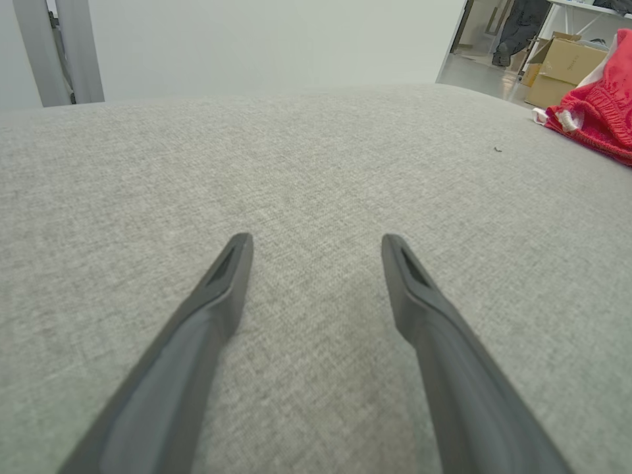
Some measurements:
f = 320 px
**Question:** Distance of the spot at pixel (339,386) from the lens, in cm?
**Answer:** 8.2 centimeters.

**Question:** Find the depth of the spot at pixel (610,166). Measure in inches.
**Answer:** 10.4 inches.

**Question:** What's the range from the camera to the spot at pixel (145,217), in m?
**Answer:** 0.113 meters.

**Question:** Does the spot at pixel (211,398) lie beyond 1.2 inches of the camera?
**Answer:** Yes.

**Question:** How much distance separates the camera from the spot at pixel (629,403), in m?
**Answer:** 0.096 meters.

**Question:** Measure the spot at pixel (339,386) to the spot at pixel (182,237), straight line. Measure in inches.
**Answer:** 2.7 inches.

